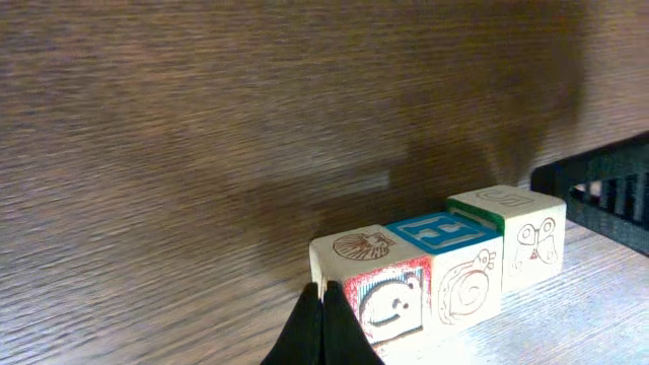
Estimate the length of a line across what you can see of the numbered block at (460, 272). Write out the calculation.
Physical span ≈ 4.0 cm
Endpoints: (436, 214), (481, 321)
Apparent span = √((481 - 436)² + (321 - 214)²) = 116 px
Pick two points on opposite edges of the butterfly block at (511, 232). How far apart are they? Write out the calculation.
Physical span ≈ 4.1 cm
Endpoints: (501, 185), (524, 287)
Apparent span = √((524 - 501)² + (287 - 185)²) = 105 px
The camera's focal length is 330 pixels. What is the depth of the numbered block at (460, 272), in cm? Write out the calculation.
Depth = focal length · physical span / apparent span = 330 · 4.0 / 116 = 11.4 cm
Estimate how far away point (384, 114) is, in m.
0.121
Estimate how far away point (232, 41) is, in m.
0.099
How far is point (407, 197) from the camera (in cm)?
13.1
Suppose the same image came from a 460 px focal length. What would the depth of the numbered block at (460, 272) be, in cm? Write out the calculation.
Depth = focal length · physical span / apparent span = 460 · 4.0 / 116 = 15.9 cm
